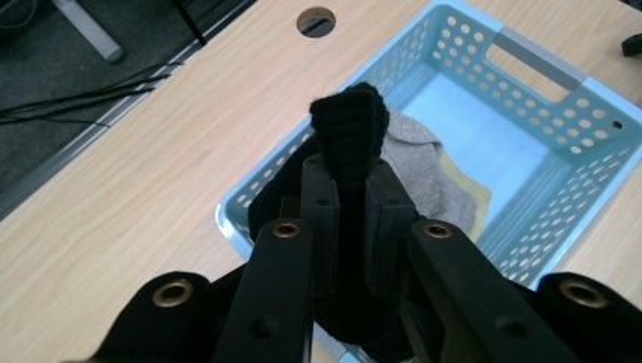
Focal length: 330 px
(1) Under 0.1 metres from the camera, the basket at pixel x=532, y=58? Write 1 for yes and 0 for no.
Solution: 0
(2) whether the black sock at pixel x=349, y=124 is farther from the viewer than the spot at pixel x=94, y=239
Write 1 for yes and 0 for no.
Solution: 0
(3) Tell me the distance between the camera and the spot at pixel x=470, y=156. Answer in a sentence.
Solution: That's 0.342 metres.
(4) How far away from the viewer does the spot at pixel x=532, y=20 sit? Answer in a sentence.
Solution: The spot at pixel x=532, y=20 sits about 0.388 metres away.
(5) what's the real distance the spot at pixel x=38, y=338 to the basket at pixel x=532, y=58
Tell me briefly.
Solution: Approximately 0.534 metres.
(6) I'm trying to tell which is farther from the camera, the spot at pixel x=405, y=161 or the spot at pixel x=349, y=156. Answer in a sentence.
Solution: The spot at pixel x=405, y=161 is more distant.
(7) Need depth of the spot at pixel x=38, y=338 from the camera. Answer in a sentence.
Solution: The depth is 0.322 metres.
